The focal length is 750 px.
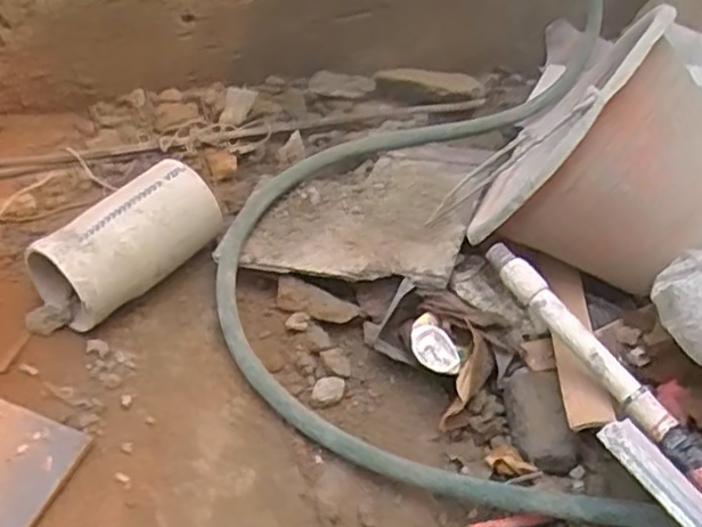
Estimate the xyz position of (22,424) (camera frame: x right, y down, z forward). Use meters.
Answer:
(-0.272, 0.133, 0.614)

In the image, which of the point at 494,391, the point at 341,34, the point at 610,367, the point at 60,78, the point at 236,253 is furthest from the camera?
the point at 341,34

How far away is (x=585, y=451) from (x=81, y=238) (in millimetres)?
467

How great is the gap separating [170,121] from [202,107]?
45 millimetres

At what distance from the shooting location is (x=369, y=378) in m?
0.696

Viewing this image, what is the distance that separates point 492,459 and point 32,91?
64.5cm

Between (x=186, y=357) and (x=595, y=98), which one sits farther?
(x=186, y=357)

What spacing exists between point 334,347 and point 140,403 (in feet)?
0.594

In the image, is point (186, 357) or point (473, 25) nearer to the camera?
point (186, 357)

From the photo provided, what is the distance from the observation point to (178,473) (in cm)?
61.4

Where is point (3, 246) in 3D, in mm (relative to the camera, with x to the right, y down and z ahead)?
(-351, -17, 755)

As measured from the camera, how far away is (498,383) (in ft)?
2.188

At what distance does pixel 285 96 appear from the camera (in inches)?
37.33

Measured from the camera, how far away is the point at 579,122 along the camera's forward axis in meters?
0.569

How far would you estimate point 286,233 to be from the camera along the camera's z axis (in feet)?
2.474

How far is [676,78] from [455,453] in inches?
14.29

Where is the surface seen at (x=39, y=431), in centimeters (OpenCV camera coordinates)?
(-25.7, 13.9, 61.3)

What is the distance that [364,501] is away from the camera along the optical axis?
60.7 cm

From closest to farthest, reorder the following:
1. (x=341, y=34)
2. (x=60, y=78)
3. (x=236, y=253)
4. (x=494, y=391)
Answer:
1. (x=494, y=391)
2. (x=236, y=253)
3. (x=60, y=78)
4. (x=341, y=34)

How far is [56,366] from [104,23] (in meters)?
0.425

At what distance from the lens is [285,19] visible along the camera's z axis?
92.5 centimetres

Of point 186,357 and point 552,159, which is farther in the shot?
point 186,357

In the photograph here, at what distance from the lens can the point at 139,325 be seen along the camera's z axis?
71.9 cm
